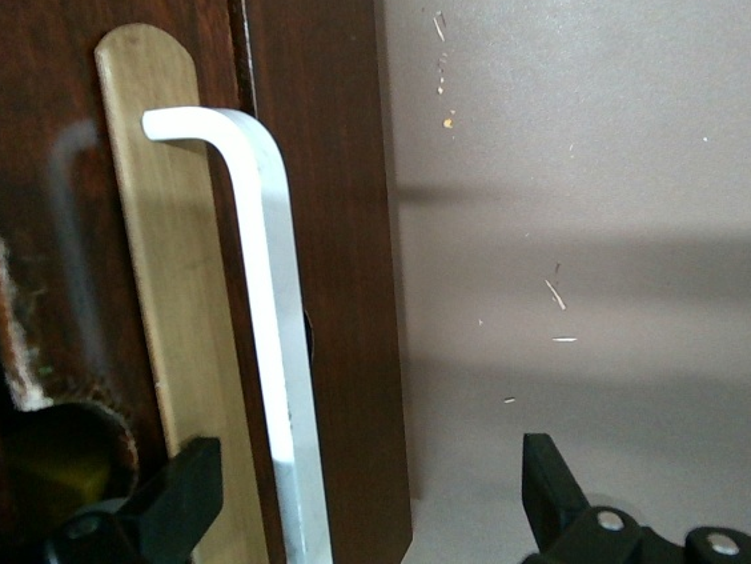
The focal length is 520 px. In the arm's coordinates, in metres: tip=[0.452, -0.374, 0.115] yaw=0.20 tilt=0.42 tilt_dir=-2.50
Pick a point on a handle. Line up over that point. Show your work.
Handle: pixel (273, 326)
Where the gripper would land: (371, 445)
Offset right in the image ~ -0.009 m
Offset up in the image ~ 0.052 m
Image right, in the arm's axes = (cos(yaw), sin(yaw)) = (cos(0.20), sin(0.20)) = (0.980, 0.199)
Image up, in the arm's axes = (-sin(yaw), cos(yaw)) = (-0.199, 0.980)
Move = offset right * image right + offset up * image up = -0.009 * (0.980, 0.199) + 0.052 * (-0.199, 0.980) = (-0.019, 0.049) m
Goal = tip + move = (0.452, -0.374) + (-0.019, 0.049) = (0.433, -0.325) m
Distance to move = sqrt((-0.019)**2 + 0.049**2) = 0.053 m
Lined up already (within 0.02 m)? 0.053 >= 0.02, so no
